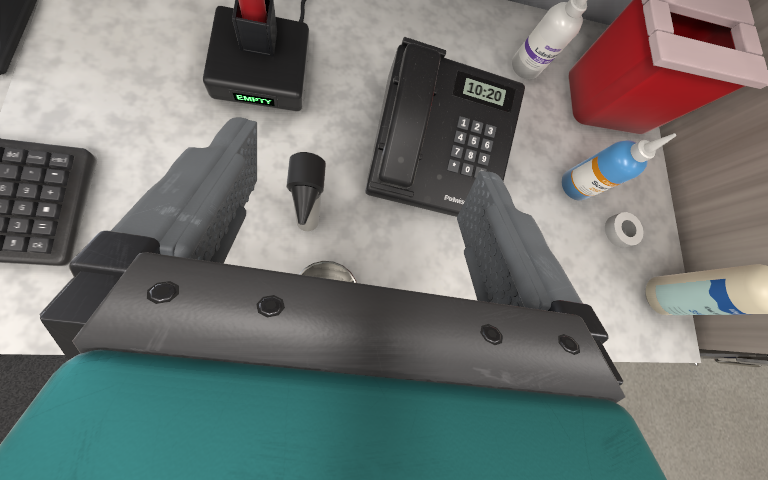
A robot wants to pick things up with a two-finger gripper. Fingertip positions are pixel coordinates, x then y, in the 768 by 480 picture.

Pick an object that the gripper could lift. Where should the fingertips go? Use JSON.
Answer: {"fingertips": [[611, 209], [629, 252]]}

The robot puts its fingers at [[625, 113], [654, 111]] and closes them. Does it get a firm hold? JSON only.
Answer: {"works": false, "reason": "misses"}

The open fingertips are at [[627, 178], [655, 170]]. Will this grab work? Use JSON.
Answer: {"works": false, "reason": "misses"}

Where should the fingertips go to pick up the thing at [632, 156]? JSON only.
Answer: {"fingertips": [[634, 130], [657, 168]]}

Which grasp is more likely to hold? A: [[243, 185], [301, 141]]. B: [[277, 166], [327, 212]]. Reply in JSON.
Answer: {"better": "B", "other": "slips"}

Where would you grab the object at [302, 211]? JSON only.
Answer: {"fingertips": [[274, 193], [333, 201]]}

